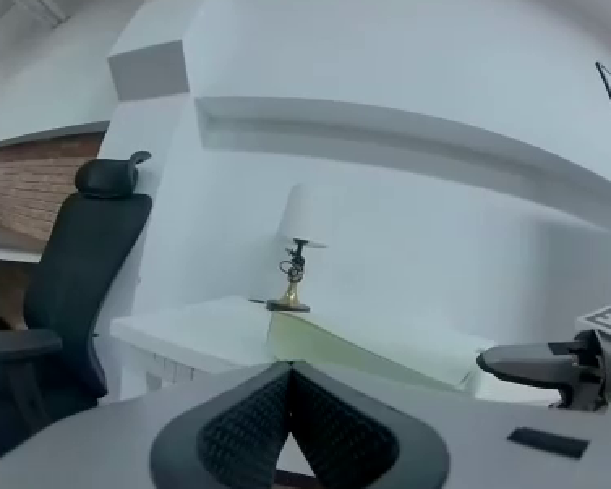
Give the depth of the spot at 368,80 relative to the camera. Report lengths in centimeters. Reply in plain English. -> Around 77.7 centimetres.
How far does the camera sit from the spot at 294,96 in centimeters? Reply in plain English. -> Depth: 78.6 centimetres.
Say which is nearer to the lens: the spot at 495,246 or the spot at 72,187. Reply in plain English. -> The spot at 495,246.
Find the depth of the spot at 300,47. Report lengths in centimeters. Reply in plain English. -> Around 81.5 centimetres.
